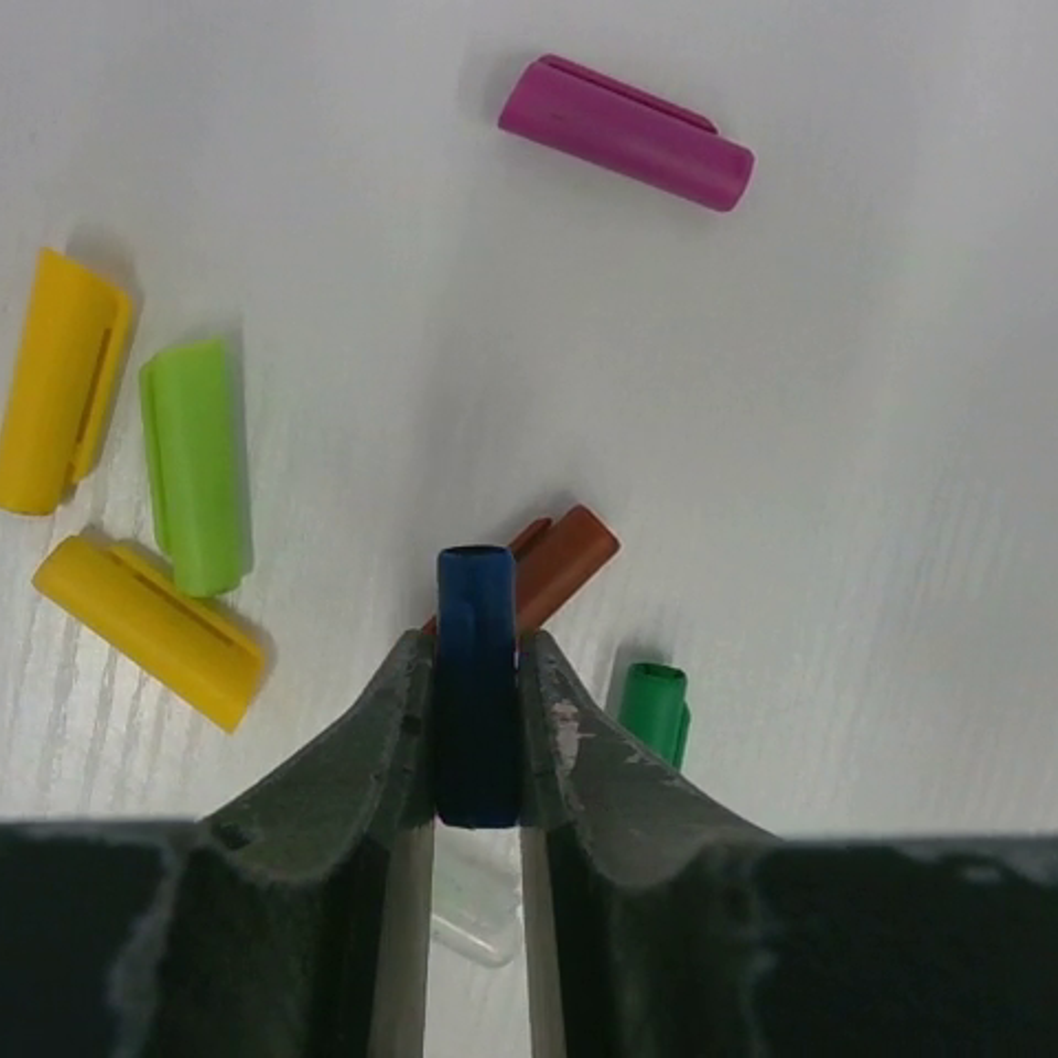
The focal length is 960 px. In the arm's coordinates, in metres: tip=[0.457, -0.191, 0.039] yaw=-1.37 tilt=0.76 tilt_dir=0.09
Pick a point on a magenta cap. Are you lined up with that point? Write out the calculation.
Magenta cap: pixel (576, 111)
Going straight down, the gripper lands at: (479, 650)
Error right in the image: about 0.017 m
Error up in the image: about 0.084 m
Image right, in the arm's axes = (cos(yaw), sin(yaw)) = (cos(-1.37), sin(-1.37)) = (0.199, -0.980)
Image up, in the arm's axes = (-sin(yaw), cos(yaw)) = (0.980, 0.199)
Move = error right * image right + error up * image up = 0.017 * (0.199, -0.980) + 0.084 * (0.980, 0.199) = (0.086, 0.000) m
Goal = tip + move = (0.457, -0.191) + (0.086, 0.000) = (0.543, -0.191) m
Length of the move = sqrt(0.086^2 + 0.000^2) = 0.086 m
Lined up (within 0.02 m)? 0.086 >= 0.02, so no
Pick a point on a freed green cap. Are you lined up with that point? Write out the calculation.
Freed green cap: pixel (653, 715)
Going straight down, the gripper lands at: (479, 650)
Error right in the image: about 0.032 m
Error up in the image: about -0.017 m
Image right, in the arm's axes = (cos(yaw), sin(yaw)) = (cos(-1.37), sin(-1.37)) = (0.199, -0.980)
Image up, in the arm's axes = (-sin(yaw), cos(yaw)) = (0.980, 0.199)
Move = error right * image right + error up * image up = 0.032 * (0.199, -0.980) + (-0.017) * (0.980, 0.199) = (-0.010, -0.035) m
Goal = tip + move = (0.457, -0.191) + (-0.010, -0.035) = (0.447, -0.226) m
Length of the move = sqrt((-0.010)^2 + (-0.035)^2) = 0.036 m
Lined up (within 0.02 m)? 0.036 >= 0.02, so no
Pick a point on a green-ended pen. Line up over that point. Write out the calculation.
Green-ended pen: pixel (186, 406)
Going straight down, the gripper lands at: (479, 650)
Error right in the image: about -0.046 m
Error up in the image: about 0.039 m
Image right, in the arm's axes = (cos(yaw), sin(yaw)) = (cos(-1.37), sin(-1.37)) = (0.199, -0.980)
Image up, in the arm's axes = (-sin(yaw), cos(yaw)) = (0.980, 0.199)
Move = error right * image right + error up * image up = -0.046 * (0.199, -0.980) + 0.039 * (0.980, 0.199) = (0.029, 0.053) m
Goal = tip + move = (0.457, -0.191) + (0.029, 0.053) = (0.486, -0.138) m
Length of the move = sqrt(0.029^2 + 0.053^2) = 0.060 m
Lined up to begin with (within 0.02 m)? 0.060 >= 0.02, so no
